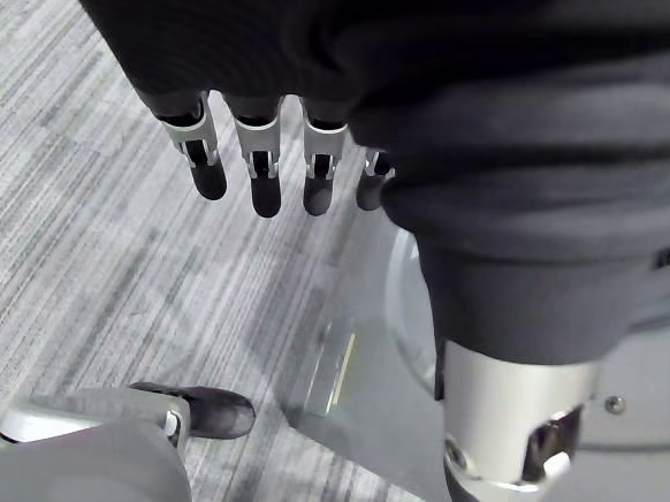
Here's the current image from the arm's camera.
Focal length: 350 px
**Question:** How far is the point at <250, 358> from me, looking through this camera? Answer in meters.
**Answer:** 0.531 meters.

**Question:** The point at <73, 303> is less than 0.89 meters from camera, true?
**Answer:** Yes.

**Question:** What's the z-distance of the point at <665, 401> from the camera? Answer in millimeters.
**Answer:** 138 millimeters.

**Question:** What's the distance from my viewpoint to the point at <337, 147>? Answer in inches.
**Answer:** 6.1 inches.

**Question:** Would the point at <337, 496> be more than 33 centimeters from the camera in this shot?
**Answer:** Yes.

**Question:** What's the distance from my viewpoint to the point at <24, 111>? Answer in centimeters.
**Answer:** 54.7 centimeters.

